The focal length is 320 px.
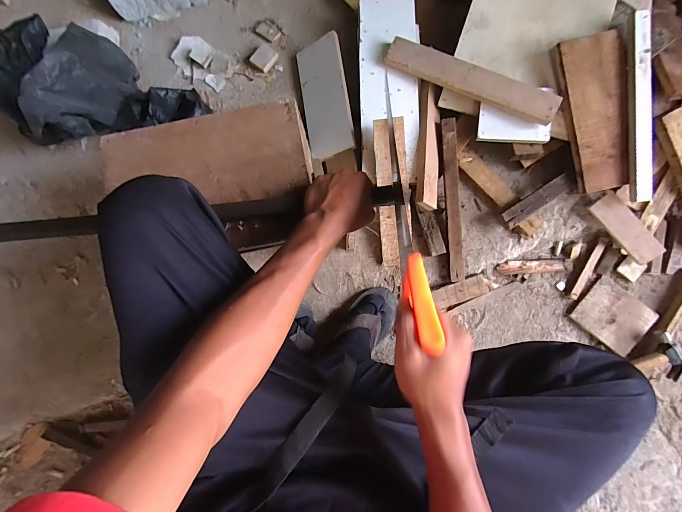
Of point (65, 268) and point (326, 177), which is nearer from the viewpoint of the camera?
point (326, 177)

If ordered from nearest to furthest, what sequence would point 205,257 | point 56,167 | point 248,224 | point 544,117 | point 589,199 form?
point 205,257, point 248,224, point 544,117, point 589,199, point 56,167

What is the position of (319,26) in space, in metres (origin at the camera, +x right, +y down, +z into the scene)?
(-0.050, -0.534, 0.756)

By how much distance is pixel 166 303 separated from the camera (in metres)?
0.339

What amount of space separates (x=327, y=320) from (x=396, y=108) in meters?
0.463

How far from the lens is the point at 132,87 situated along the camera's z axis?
0.720 meters

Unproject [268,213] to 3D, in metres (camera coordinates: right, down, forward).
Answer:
(-0.106, -0.062, 0.475)

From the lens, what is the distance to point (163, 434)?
22.0 cm

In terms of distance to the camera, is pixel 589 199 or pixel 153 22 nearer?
pixel 589 199

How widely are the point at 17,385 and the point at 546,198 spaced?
45.98 inches

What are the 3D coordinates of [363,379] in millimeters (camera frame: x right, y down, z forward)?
(37, 205, 539)

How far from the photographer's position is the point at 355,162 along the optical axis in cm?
67.4

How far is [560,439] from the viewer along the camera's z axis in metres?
0.386

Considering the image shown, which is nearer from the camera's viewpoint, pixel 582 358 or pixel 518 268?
pixel 582 358

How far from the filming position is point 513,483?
0.378 metres

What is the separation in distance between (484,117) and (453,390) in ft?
1.810

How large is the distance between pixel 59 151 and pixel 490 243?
0.984 meters

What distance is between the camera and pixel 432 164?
65.5 centimetres

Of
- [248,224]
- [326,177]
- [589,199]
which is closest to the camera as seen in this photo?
[326,177]

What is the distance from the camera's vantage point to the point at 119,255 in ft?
1.109

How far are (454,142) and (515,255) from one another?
0.272m

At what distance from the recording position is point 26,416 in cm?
68.5

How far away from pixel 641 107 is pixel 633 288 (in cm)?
36.3
